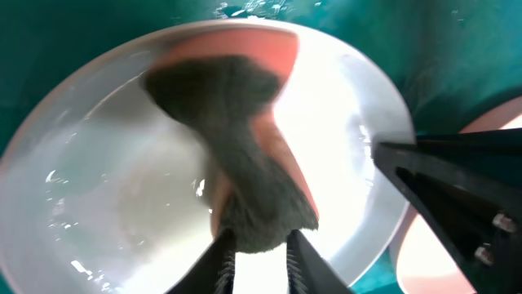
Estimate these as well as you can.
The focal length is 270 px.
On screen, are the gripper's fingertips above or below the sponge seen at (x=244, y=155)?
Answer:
below
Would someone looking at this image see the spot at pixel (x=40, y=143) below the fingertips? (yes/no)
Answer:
no
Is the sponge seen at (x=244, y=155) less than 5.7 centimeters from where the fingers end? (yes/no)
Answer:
yes
